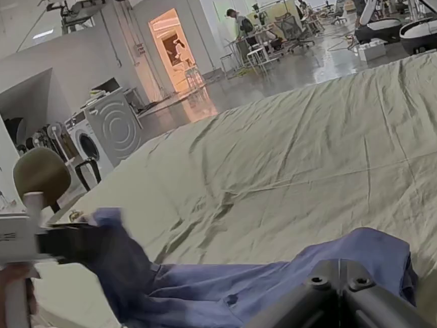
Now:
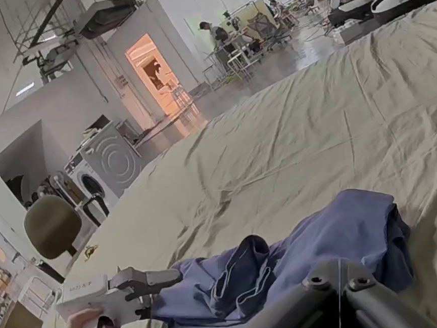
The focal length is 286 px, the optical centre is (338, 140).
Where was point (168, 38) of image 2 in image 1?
[194, 17]
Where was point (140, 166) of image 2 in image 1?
[141, 139]
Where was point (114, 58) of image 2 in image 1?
[137, 25]
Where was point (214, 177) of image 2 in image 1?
[219, 174]
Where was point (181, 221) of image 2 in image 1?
[176, 212]
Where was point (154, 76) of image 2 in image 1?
[172, 51]
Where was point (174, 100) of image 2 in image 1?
[186, 79]
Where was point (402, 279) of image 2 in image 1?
out of view
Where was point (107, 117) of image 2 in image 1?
[118, 81]
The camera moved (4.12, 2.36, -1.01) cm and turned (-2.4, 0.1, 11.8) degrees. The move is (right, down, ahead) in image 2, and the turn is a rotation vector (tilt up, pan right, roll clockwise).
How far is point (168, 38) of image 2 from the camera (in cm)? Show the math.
In image 1: (194, 17)
Lens distortion: too large to triangulate
Depth ~ 632.0 cm
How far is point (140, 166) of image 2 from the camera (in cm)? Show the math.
In image 1: (141, 139)
Lens distortion: too large to triangulate
Depth ~ 267.1 cm
